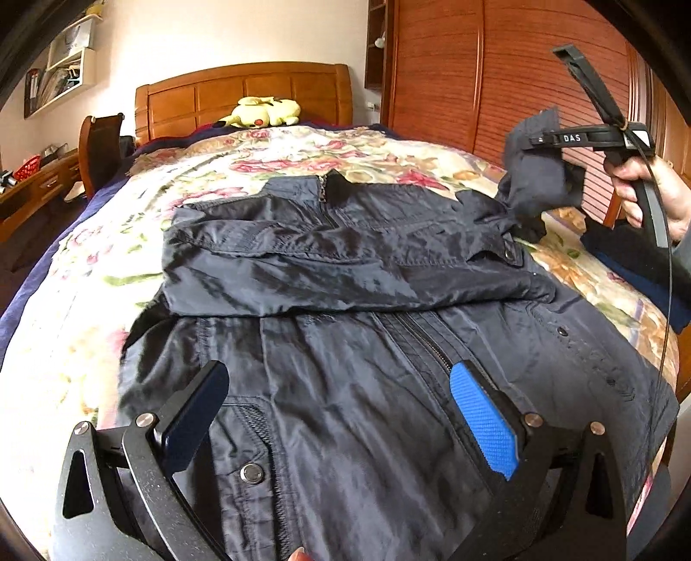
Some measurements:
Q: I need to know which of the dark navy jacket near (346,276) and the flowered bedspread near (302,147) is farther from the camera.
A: The flowered bedspread.
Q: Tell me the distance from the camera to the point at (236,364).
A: 19.3 centimeters.
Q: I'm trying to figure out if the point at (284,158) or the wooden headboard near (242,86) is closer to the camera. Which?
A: The point at (284,158).
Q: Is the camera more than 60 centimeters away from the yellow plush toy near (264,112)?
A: Yes.
